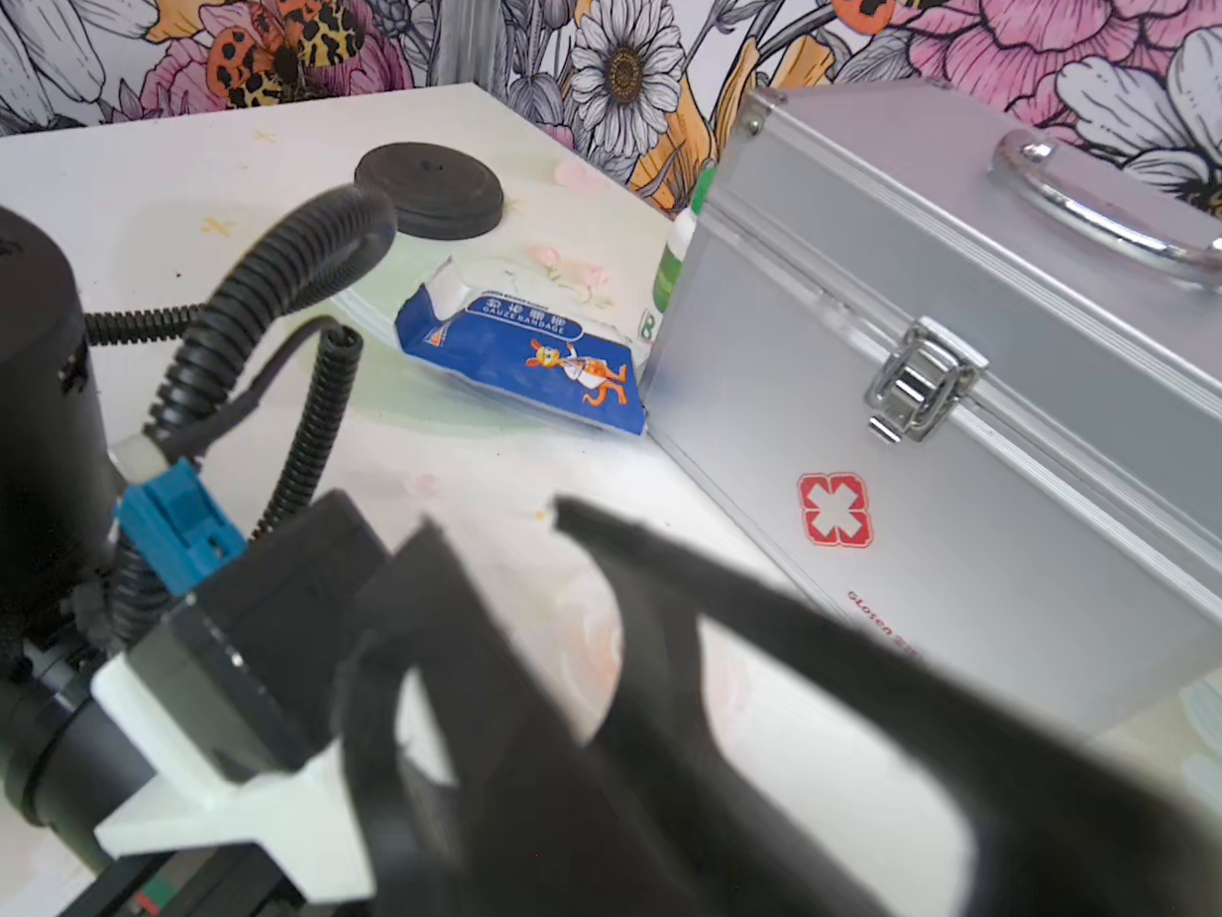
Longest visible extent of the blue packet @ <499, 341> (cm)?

about 13.4 centimetres

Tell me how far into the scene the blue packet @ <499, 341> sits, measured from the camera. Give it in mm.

about 357 millimetres

